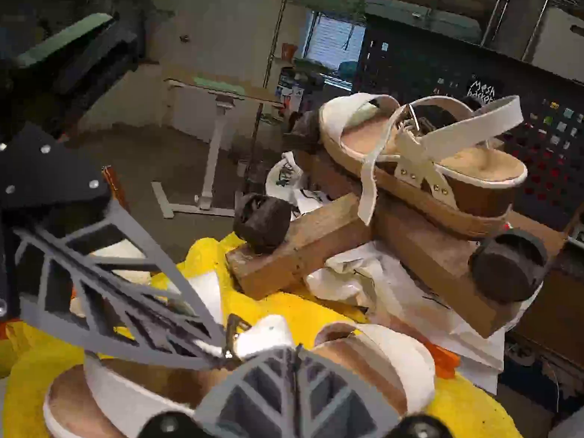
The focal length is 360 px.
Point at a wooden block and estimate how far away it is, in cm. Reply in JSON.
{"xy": [330, 230], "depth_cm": 33.8}
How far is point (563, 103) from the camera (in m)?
0.505
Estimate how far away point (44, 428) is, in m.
0.168
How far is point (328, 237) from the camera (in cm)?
33.9
